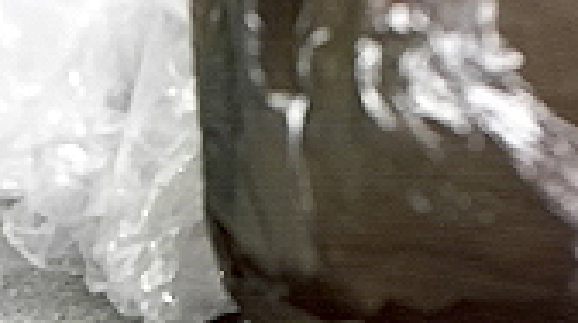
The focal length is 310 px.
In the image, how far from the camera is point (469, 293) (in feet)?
0.233

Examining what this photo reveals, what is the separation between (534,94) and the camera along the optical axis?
0.226 ft

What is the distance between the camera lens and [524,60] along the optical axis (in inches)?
2.78

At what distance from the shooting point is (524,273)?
2.69 inches

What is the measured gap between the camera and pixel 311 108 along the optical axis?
0.254ft

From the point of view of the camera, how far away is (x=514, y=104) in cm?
6.4

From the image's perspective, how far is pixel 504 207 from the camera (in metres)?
0.067

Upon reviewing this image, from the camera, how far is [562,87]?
0.071m
